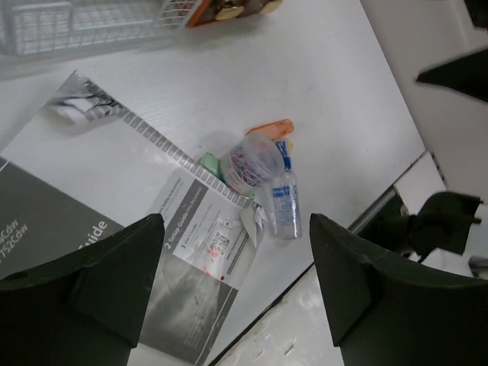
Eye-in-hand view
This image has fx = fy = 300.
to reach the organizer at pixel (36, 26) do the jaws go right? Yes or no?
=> No
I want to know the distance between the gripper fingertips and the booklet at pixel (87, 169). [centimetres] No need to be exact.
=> Around 20 centimetres
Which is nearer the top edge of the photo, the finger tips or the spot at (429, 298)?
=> The finger tips
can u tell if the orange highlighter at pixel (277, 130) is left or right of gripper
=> Right
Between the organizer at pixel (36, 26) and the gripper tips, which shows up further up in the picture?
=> The organizer at pixel (36, 26)
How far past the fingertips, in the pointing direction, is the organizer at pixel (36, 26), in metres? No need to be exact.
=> Around 0.22 metres
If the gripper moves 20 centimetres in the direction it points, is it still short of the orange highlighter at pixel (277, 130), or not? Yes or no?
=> Yes
